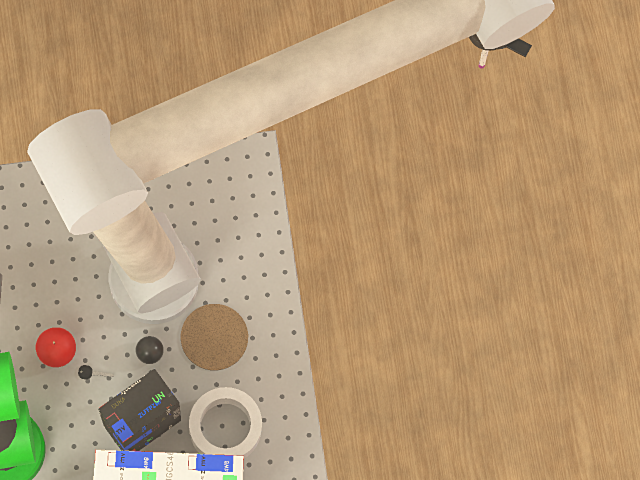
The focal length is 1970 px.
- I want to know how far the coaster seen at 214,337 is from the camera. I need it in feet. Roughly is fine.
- 10 ft
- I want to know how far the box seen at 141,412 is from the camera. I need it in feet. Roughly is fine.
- 9 ft
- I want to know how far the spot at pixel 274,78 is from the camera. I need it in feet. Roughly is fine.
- 8 ft
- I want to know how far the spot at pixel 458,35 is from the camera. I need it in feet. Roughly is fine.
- 8 ft
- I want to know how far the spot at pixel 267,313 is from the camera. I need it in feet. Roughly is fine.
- 10 ft
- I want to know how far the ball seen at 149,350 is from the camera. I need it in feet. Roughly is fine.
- 10 ft
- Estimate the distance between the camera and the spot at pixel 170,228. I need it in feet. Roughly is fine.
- 10 ft
